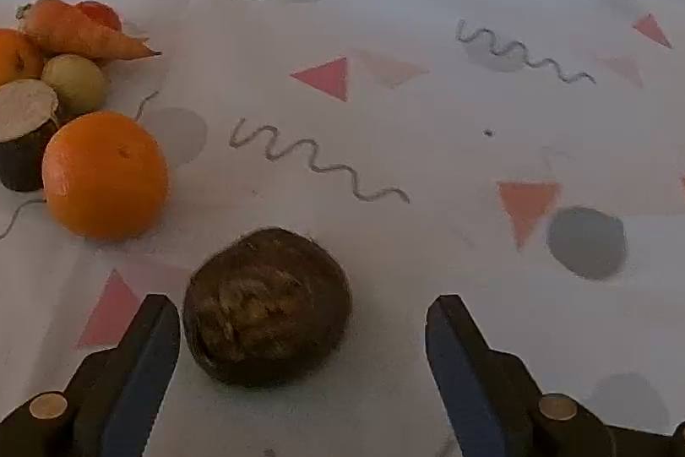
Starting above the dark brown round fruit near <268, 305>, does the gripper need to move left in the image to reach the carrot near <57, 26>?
yes
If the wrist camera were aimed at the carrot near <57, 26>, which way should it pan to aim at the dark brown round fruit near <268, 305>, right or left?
right
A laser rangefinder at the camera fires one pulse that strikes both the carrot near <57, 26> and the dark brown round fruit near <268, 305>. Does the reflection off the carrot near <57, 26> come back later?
yes
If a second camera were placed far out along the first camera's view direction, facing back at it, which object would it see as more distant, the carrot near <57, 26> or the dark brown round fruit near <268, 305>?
the dark brown round fruit
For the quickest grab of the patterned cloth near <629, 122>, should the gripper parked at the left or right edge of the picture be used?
right
